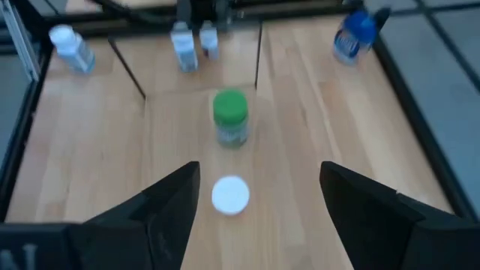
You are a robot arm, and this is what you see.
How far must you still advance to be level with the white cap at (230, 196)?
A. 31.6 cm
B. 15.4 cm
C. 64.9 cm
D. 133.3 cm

B

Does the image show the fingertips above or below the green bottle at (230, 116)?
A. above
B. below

B

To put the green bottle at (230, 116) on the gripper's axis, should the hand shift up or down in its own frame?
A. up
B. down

B

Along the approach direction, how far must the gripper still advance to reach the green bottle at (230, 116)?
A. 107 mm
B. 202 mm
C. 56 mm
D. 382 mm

B

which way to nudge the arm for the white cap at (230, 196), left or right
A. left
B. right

A

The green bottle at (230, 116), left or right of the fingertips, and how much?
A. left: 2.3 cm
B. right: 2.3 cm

A

